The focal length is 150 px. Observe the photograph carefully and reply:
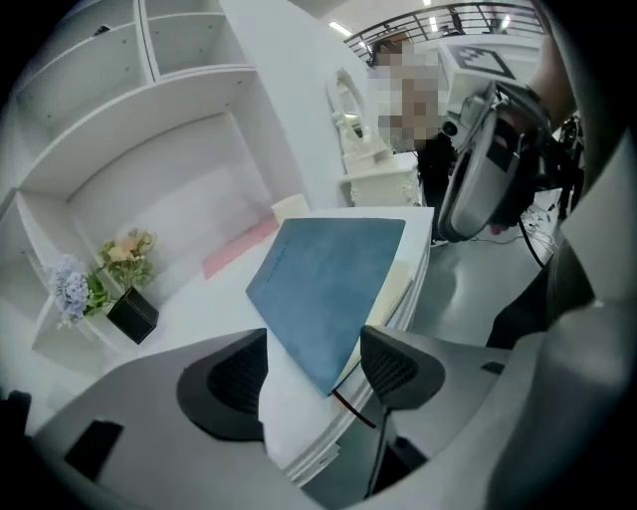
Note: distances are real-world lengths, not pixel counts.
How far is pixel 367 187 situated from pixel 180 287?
106.1 cm

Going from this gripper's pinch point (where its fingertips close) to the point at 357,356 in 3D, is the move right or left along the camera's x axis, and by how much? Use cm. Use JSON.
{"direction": "right", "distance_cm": 2.7}

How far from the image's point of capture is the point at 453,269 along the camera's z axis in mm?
936

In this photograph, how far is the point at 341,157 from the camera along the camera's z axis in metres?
0.95

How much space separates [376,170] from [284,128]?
0.65 meters

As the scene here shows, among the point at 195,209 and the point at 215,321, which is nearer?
the point at 215,321

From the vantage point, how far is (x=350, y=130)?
89.6 centimetres

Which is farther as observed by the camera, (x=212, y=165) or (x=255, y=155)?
(x=255, y=155)

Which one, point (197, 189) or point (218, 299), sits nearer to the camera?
point (218, 299)

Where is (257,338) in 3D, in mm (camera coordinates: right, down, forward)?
(-30, 44, 70)

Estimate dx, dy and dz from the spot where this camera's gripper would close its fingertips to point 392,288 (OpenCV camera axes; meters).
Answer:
(0.082, -0.013, 0.051)

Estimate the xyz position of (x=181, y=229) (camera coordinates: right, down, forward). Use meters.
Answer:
(-0.464, -0.085, 0.416)

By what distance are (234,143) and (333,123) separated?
743 mm

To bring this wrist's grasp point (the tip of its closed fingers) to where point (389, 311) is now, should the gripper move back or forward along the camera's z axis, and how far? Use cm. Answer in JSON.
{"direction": "forward", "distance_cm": 2.7}

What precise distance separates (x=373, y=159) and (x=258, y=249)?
1032 mm

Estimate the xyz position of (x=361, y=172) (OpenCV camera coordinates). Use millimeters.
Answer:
(298, -522, 873)

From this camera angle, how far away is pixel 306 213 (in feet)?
1.15

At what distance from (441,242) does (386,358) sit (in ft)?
5.25

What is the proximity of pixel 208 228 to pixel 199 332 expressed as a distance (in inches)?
16.00

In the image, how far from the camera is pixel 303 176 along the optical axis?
45.4cm

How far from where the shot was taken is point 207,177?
1.473 ft

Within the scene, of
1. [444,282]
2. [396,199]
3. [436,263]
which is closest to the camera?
[396,199]

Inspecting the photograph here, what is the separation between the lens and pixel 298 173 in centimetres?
45.6

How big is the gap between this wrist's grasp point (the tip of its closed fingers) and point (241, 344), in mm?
67

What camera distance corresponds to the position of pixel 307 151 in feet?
2.43

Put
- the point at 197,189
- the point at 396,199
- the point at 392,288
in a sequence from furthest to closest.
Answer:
the point at 396,199, the point at 197,189, the point at 392,288

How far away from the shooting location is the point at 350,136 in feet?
3.00
